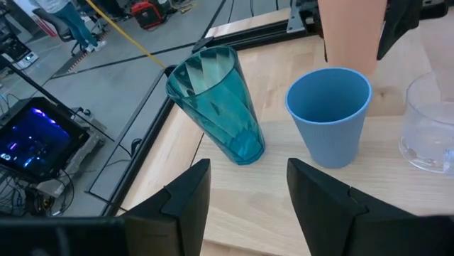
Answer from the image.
[request] How much length does the teal tumbler have? Roughly is fine.
[reply] 15 cm
[request] width of the teal tumbler? Roughly is fine.
[reply] 7 cm
[request] How much distance separates the camera from the teal tumbler? Roughly is fine.
[reply] 25 cm
